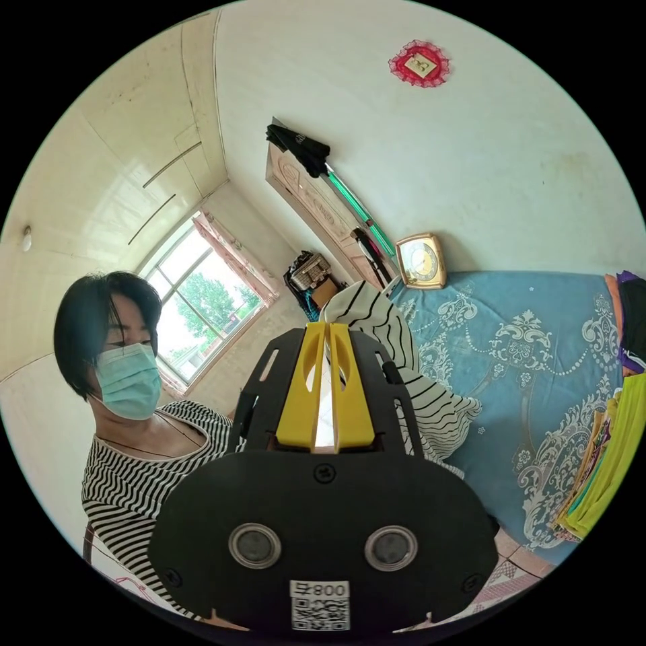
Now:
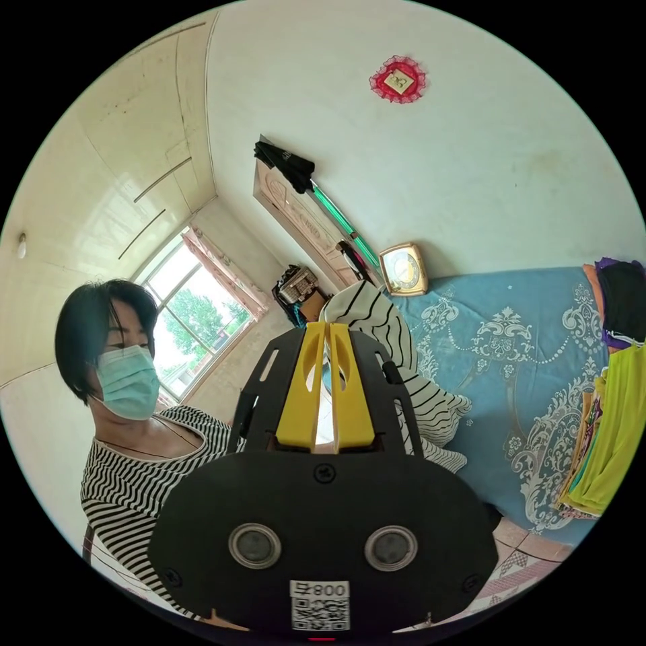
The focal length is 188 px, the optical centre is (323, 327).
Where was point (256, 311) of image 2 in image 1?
[267, 297]
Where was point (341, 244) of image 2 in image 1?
[356, 231]
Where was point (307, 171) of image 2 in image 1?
[321, 155]
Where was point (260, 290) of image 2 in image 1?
[272, 276]
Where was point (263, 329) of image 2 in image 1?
[274, 315]
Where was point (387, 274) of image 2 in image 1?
[404, 264]
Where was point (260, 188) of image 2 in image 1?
[273, 171]
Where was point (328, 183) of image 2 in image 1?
[343, 167]
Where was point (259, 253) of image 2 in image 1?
[271, 238]
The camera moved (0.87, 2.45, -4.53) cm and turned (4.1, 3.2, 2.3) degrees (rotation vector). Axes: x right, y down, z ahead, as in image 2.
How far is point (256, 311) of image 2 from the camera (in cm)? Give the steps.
In image 1: (267, 297)
Lens distortion: small
With the camera's turn undone = (267, 297) rotated by (-4.1, -3.2, -2.3) degrees = (255, 313)
Parallax in y = 313 - 311 = 2 px, too small to triangulate
Estimated depth ≈ 338.8 cm
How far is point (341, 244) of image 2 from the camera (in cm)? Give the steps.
In image 1: (356, 231)
Lens distortion: too large to triangulate
Estimated depth ≈ 162.6 cm
